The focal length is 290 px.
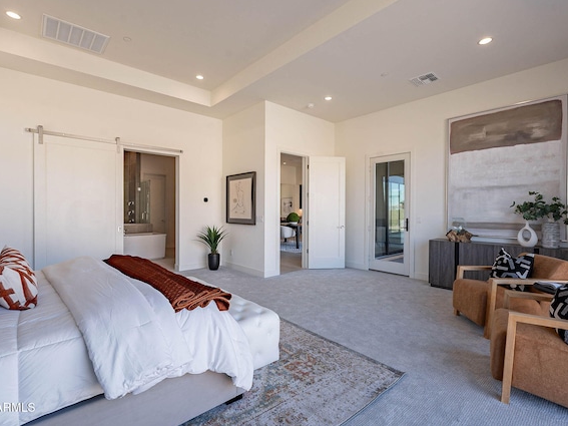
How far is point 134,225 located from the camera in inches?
295

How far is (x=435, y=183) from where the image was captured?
477 cm

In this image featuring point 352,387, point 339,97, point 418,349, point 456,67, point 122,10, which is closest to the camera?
point 352,387

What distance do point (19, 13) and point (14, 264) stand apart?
9.98 ft

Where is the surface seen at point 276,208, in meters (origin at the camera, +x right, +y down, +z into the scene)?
(-0.12, -0.07, 5.16)

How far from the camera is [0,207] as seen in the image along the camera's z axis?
3771mm

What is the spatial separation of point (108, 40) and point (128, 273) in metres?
3.08

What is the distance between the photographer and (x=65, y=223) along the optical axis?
4244 millimetres

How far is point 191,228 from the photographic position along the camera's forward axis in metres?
5.58

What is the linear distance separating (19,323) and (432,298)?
407cm

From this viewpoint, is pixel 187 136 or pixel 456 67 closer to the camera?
pixel 456 67

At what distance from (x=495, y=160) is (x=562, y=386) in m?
3.39

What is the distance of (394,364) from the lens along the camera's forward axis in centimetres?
219

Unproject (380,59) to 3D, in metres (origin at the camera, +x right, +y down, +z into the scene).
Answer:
(1.19, -1.89, 3.62)

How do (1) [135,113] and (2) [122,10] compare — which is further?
(1) [135,113]

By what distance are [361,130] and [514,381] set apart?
4.78 m

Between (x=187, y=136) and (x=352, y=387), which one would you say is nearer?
(x=352, y=387)

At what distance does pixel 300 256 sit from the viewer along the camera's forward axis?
736 centimetres

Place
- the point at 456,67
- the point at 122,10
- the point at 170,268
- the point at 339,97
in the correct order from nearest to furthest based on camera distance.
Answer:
the point at 122,10
the point at 456,67
the point at 339,97
the point at 170,268

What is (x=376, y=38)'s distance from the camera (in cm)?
316

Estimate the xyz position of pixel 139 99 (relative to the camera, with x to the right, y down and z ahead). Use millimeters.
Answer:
(-2402, -1884, 4875)

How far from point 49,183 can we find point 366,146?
520 cm

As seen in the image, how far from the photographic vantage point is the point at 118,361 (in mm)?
1258
